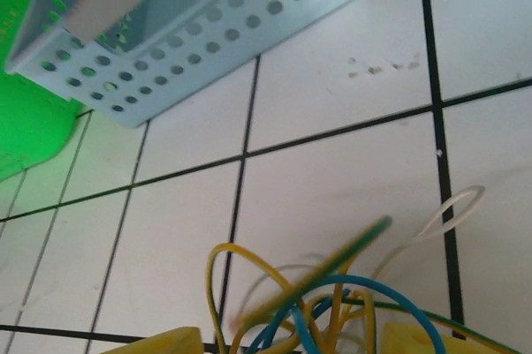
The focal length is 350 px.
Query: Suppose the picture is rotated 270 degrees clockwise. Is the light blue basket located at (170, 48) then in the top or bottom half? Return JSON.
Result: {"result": "bottom"}
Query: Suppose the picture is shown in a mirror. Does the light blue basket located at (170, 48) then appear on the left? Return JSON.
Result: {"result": "no"}
